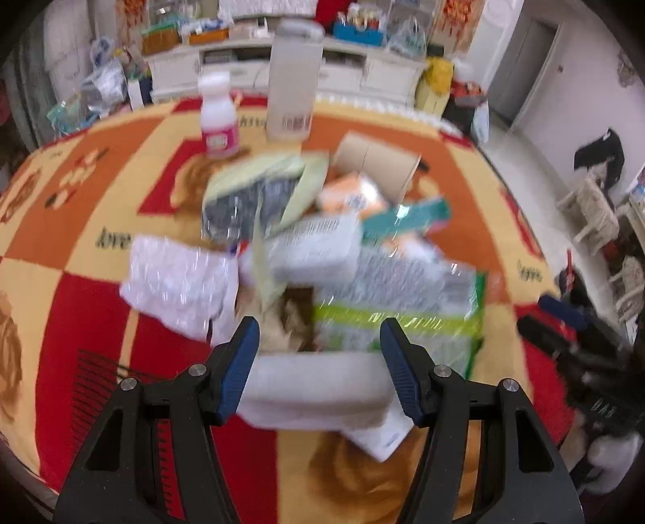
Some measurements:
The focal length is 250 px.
Where in the image can you see a pink label? Write 'n/a' for anything that's not in the picture.
<220, 142>

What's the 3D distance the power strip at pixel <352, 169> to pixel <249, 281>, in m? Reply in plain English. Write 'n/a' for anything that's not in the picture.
n/a

Locate an orange packet and estimate the distance from the camera (m). Write 'n/a' for anything that's not in the picture.
<351, 198>, 0.19 m

Which is nearest the camera out of pixel <355, 177> and pixel <187, 298>? Reply in plain English.
Pixel <187, 298>, I think.

what depth is pixel <333, 470> at
Report lengths in m. Reply in plain English.
Close to 0.13 m.

Locate a green-edged plastic wrapper with one point. Write 'n/a' for anything that's not in the picture.
<403, 306>

